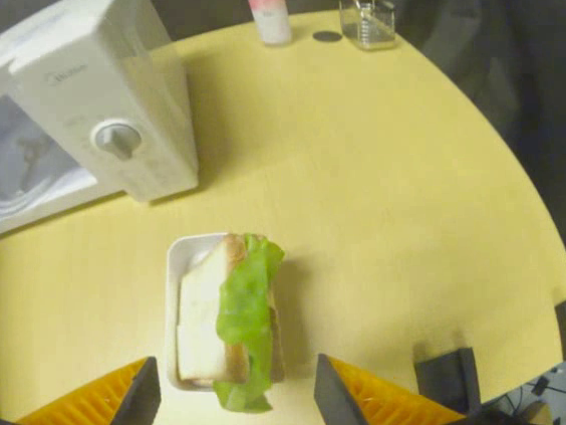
Between the spot at (x=451, y=91) and the spot at (x=284, y=352), the nearer to the camera turns out to be the spot at (x=284, y=352).
Ranking the spot at (x=266, y=52) and the spot at (x=128, y=25) by depth, the farther comes out as the spot at (x=266, y=52).
The spot at (x=66, y=169) has a depth from the camera of 359 millimetres.
The image puts the spot at (x=305, y=197) at a depth of 359 millimetres.
Seen from the camera, the spot at (x=330, y=236) lies at a depth of 333 millimetres.
